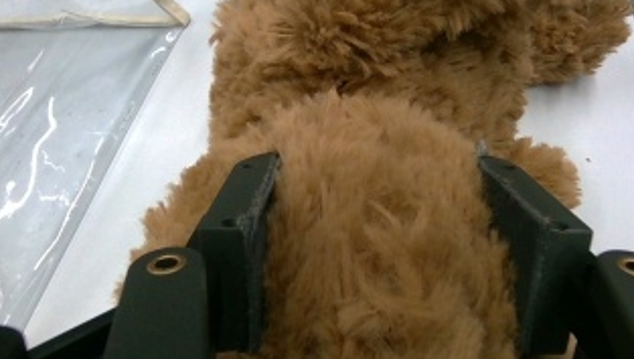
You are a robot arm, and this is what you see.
| front-most of the bag located at x=7, y=118, the bear located at x=371, y=220 | the bear |
| depth at the surface at x=138, y=35 | 321mm |
| the surface at x=169, y=55 depth estimate | 304mm |
